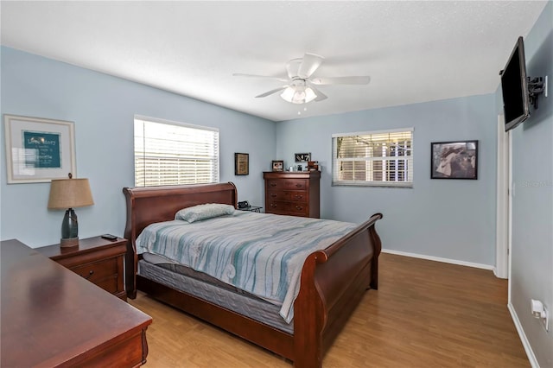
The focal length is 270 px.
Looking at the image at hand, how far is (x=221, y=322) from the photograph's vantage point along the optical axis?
90.5 inches

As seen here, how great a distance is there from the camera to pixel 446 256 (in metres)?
4.16

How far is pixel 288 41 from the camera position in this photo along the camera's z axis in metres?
2.23

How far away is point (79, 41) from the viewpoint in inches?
88.7

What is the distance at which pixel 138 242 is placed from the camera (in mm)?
3025

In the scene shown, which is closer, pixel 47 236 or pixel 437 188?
pixel 47 236

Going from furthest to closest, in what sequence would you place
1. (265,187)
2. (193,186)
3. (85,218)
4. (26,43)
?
(265,187), (193,186), (85,218), (26,43)

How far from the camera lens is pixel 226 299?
2266 millimetres

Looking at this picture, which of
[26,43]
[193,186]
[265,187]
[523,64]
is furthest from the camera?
[265,187]

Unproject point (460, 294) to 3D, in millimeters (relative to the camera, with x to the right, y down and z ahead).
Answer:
(2091, 1254, 3088)

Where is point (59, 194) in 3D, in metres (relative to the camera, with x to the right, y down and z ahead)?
(-1.95, 0.10, 2.43)

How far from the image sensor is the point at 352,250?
2.61 metres

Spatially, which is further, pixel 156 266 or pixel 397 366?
pixel 156 266

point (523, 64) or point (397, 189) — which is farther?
point (397, 189)

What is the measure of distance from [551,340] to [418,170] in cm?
302

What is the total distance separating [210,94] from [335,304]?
3059 millimetres

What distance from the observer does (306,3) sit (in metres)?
1.75

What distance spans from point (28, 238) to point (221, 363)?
2.08 m

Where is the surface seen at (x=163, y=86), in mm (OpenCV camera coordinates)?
(-1429, -1232, 3438)

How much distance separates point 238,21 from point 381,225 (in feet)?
12.8

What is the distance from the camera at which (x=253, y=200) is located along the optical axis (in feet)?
17.1

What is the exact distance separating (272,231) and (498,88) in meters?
3.42

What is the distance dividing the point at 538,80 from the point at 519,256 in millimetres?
1455
